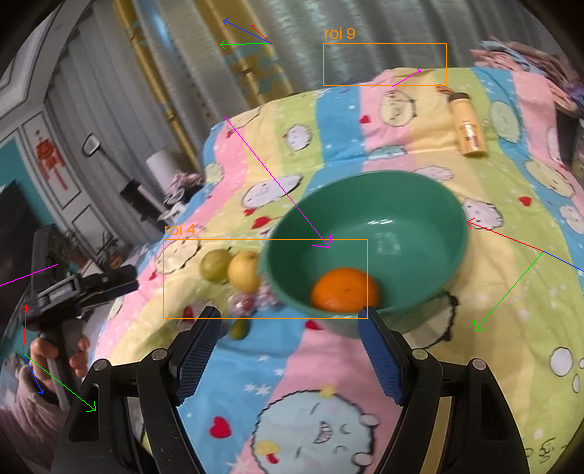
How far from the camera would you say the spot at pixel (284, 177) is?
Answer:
Roughly 59.0 cm
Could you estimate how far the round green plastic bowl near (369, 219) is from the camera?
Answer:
Roughly 29.6 cm
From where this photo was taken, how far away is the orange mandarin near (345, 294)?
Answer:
Roughly 19.1 cm
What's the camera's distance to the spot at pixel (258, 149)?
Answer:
Roughly 63.1 cm
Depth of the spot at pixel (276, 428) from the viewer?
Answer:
Roughly 15.4 cm
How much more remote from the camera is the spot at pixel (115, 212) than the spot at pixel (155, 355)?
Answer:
Roughly 166.5 cm
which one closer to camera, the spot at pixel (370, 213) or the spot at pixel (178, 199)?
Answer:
The spot at pixel (370, 213)
